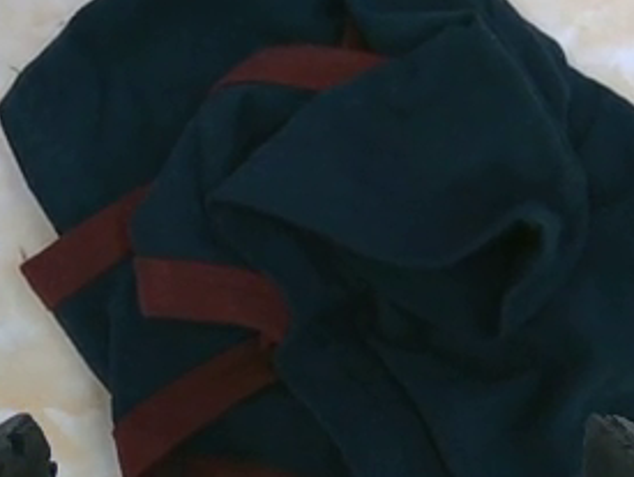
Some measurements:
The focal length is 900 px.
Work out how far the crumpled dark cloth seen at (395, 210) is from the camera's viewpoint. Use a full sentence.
The crumpled dark cloth seen at (395, 210) lies at roughly 25.9 cm from the camera.

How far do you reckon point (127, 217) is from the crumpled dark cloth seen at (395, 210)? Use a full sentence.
The distance separating point (127, 217) and the crumpled dark cloth seen at (395, 210) is roughly 8.2 cm.

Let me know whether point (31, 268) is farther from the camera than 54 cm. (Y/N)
N

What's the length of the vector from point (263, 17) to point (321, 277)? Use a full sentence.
The direct distance between point (263, 17) and point (321, 277) works out to 8.2 cm.

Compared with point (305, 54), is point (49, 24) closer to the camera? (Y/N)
N

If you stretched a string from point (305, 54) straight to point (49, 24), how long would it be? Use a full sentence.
In the real scene, point (305, 54) and point (49, 24) are separated by 12.7 cm, point to point.

